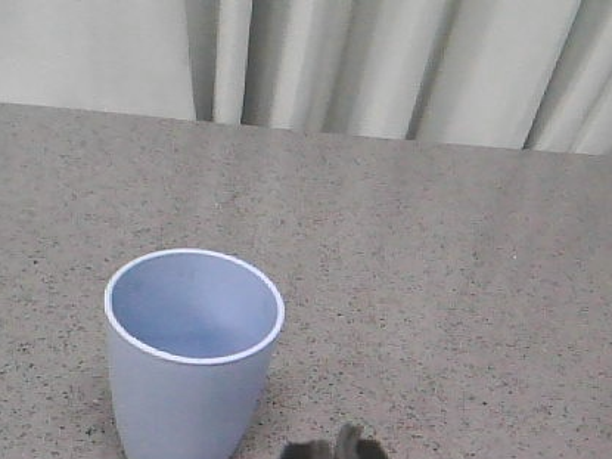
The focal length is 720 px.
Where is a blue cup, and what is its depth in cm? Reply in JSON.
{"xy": [192, 313], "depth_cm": 36.6}
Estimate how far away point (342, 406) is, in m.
0.44
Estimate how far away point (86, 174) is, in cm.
56.4
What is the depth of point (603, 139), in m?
0.80
